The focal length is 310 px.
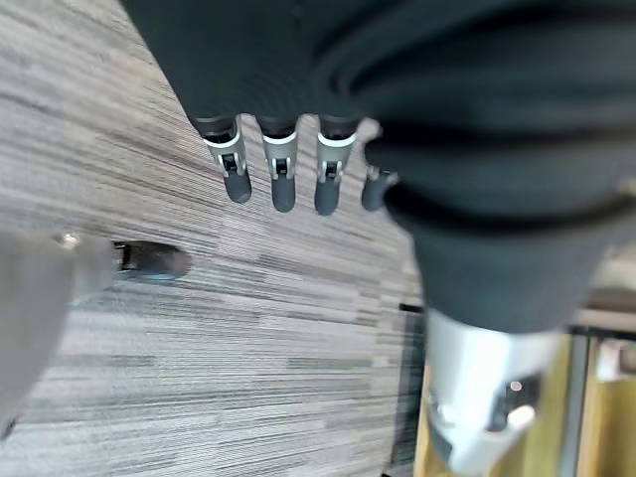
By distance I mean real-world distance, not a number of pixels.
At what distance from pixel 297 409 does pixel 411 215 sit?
76.4cm

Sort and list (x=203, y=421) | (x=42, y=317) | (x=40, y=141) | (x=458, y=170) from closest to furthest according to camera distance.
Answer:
1. (x=458, y=170)
2. (x=42, y=317)
3. (x=40, y=141)
4. (x=203, y=421)

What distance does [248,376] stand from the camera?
65.7 cm

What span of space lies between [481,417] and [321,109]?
126 millimetres

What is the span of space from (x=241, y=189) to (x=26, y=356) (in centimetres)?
17.5

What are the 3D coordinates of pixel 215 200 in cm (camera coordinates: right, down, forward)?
(-21.3, -11.4, 59.3)

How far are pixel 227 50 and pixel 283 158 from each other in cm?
8.6

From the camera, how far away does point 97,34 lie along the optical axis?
467 millimetres

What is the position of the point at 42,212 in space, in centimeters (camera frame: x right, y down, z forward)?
(-41.1, -6.9, 44.2)

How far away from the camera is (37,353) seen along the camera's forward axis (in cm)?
20.4

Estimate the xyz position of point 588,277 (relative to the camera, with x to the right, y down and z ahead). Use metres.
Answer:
(0.062, 0.004, 0.072)

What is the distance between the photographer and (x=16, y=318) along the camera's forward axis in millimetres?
178

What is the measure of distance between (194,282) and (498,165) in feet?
1.960

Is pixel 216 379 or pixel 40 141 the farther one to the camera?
pixel 216 379

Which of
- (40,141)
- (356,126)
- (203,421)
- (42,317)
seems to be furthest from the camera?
(203,421)

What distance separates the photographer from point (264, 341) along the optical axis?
67.6cm

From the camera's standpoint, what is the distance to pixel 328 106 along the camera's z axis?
0.071 meters

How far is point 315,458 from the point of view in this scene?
775 mm

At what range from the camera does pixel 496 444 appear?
0.440 feet

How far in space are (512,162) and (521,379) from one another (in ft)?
0.281

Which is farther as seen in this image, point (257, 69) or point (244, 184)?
point (244, 184)

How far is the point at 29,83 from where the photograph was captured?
0.423m

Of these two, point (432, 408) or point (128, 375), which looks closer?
point (432, 408)
